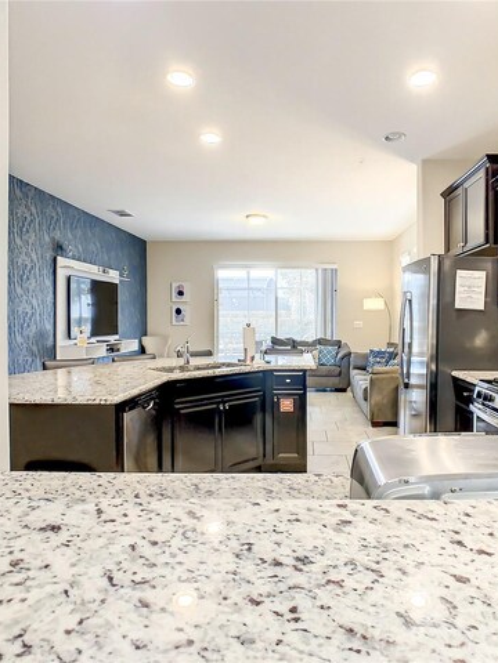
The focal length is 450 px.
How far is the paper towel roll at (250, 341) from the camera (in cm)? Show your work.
Edge pixels: (248, 323), (249, 364)
True size ≈ 35.6 cm
Size in the image = √((249 - 248)² + (364 - 323)²) = 41 px
Distance from the camera = focal length · true size / size in the image = 450 · 35.6 / 41 = 390.7 cm
